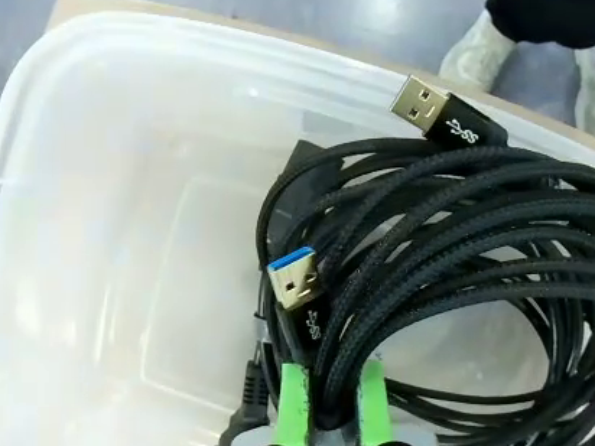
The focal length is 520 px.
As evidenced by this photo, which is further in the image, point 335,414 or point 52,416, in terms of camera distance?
point 52,416

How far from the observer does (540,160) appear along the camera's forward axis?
134 mm

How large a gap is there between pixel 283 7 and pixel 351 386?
1.096 metres

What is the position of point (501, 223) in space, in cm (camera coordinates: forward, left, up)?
(13.1, -5.4, 0.0)

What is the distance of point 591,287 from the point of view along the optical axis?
0.438ft

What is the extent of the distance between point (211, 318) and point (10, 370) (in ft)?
0.357

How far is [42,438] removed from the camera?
211 mm

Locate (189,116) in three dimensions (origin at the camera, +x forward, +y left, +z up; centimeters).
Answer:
(24.7, 5.2, 5.2)

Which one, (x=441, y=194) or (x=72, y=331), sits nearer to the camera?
(x=441, y=194)

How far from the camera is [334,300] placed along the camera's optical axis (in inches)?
5.89

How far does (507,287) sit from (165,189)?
180mm

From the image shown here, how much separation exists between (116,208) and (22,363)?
0.091 m

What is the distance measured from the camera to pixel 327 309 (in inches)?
5.71

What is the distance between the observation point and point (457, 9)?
1.078 metres

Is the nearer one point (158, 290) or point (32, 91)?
point (32, 91)

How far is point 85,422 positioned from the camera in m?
0.246

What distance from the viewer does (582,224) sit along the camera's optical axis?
5.41 inches
